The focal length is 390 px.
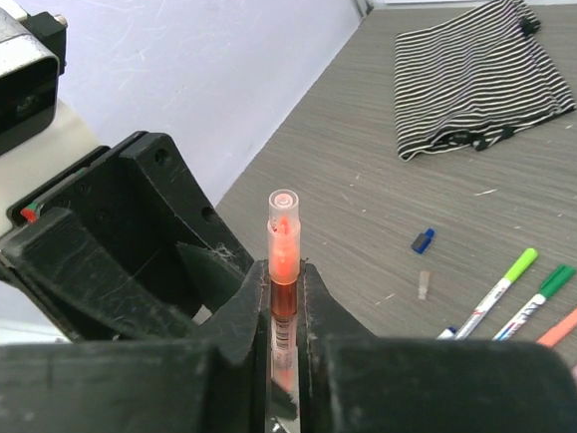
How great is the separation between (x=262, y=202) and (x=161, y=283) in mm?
504

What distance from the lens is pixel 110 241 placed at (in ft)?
0.540

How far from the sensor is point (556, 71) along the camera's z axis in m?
0.506

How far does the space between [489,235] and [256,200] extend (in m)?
0.386

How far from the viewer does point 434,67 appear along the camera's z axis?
0.625m

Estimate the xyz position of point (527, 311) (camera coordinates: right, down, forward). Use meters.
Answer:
(0.236, 0.094, 0.381)

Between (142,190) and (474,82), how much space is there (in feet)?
1.773

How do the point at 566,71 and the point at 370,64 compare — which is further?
the point at 370,64

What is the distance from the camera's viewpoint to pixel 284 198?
107 mm

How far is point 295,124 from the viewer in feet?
2.481

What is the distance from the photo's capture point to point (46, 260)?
0.129 m

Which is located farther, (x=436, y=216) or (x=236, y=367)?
(x=436, y=216)

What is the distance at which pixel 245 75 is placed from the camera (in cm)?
76.6

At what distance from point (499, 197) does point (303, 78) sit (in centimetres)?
52.2

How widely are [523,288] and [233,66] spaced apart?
60.6 cm

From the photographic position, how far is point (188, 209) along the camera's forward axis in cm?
17.1

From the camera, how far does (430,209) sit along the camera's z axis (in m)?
0.507

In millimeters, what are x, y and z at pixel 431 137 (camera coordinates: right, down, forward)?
(196, -109, 539)

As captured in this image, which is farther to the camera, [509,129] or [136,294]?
[509,129]

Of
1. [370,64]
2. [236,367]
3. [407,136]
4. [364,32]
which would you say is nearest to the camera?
[236,367]

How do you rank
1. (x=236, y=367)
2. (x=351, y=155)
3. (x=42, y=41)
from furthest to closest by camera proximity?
(x=351, y=155) → (x=42, y=41) → (x=236, y=367)

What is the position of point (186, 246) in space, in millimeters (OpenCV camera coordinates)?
(-46, 14, 177)

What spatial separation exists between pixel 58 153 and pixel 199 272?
7.8 cm
